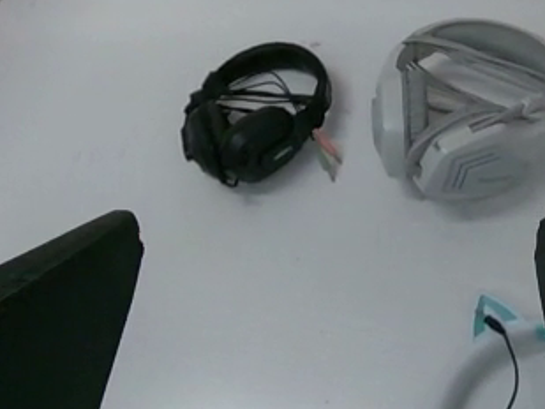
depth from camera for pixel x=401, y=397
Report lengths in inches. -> approx. 23.2 in
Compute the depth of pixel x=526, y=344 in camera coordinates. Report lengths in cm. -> approx. 57.1 cm
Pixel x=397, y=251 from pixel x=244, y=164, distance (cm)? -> approx. 18.0 cm
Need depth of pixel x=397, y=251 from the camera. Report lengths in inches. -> approx. 25.9 in
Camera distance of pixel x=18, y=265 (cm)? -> approx. 11.5 cm
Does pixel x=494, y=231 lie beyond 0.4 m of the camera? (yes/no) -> yes
